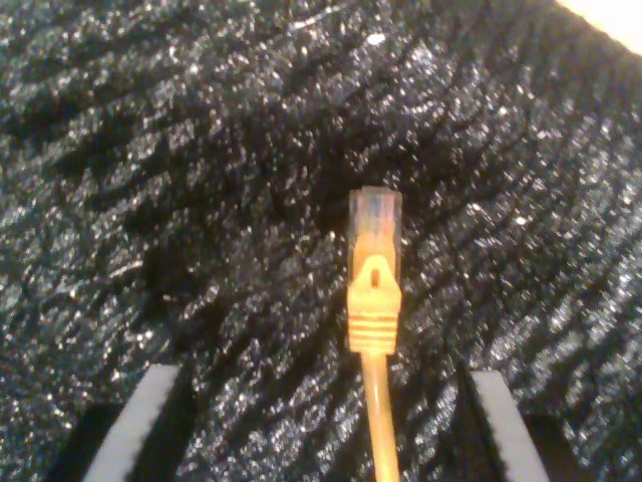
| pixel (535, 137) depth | 15cm |
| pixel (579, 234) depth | 16cm |
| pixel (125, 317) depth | 15cm |
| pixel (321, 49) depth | 14cm |
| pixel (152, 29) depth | 13cm |
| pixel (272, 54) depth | 14cm |
